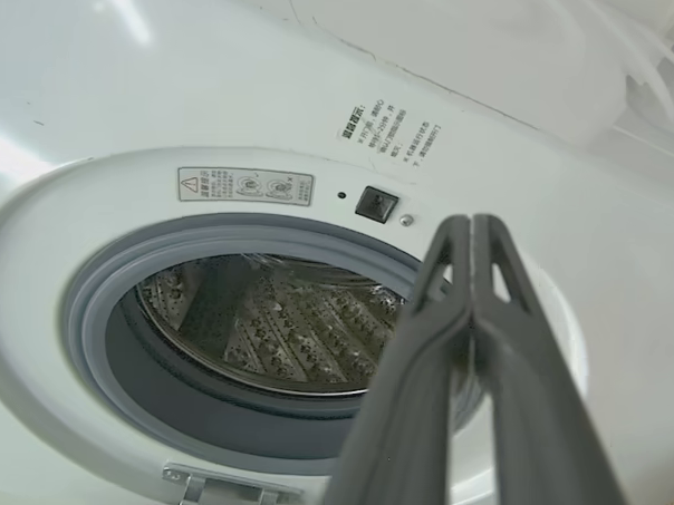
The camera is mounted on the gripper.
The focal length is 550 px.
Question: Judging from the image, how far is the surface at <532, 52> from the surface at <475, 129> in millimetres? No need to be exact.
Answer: 143 millimeters.

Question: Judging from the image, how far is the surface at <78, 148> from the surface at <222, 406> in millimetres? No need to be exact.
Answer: 360 millimeters.

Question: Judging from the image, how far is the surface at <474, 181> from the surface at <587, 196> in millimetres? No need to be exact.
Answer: 69 millimeters.

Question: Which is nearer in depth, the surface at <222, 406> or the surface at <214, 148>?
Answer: The surface at <214, 148>.

